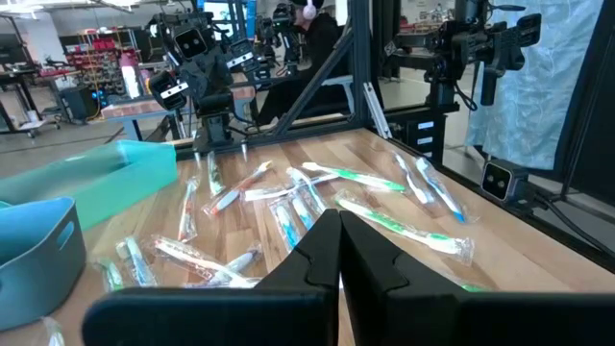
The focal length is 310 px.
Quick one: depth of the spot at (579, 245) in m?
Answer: 0.330
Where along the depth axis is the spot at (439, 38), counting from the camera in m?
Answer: 0.766
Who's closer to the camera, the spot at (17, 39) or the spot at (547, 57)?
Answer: spot at (547, 57)
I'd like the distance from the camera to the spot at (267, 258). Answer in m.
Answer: 0.372
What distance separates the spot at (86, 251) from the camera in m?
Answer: 0.423
